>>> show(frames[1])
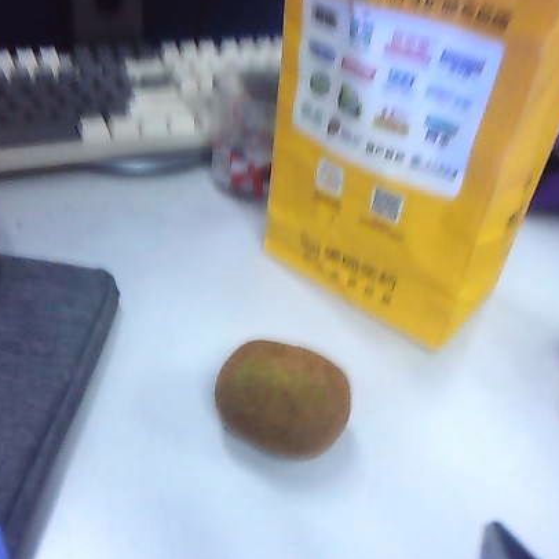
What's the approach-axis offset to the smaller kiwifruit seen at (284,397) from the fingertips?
170 mm
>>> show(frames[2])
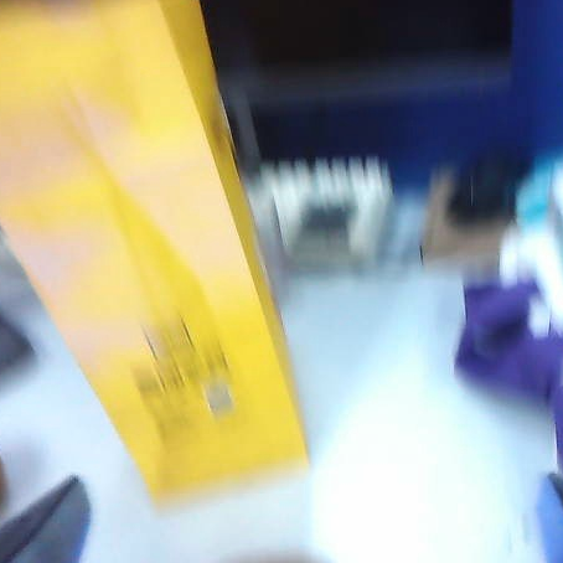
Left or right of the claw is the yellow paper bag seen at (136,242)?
left
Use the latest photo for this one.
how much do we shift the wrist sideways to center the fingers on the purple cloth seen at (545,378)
right by 108 mm
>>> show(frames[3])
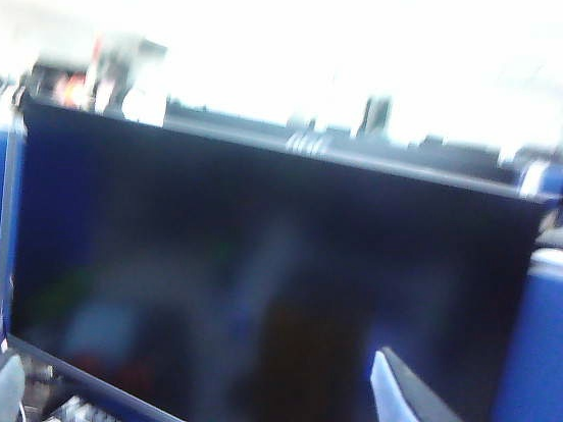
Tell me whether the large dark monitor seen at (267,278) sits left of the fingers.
nope
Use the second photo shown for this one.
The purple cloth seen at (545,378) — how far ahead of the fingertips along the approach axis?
182 mm
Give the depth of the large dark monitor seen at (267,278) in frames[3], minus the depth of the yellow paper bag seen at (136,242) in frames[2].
253 mm
